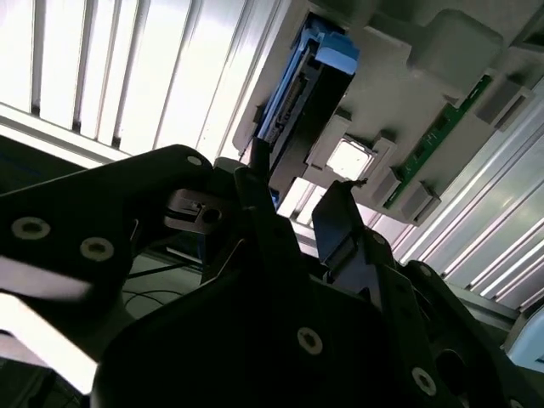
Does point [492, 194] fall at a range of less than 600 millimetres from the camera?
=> yes
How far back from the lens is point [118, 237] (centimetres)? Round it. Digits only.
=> 7
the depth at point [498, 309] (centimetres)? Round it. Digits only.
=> 42
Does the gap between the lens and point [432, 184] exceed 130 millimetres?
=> yes
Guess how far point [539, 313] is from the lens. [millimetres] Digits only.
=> 376
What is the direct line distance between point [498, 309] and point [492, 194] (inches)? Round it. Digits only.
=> 7
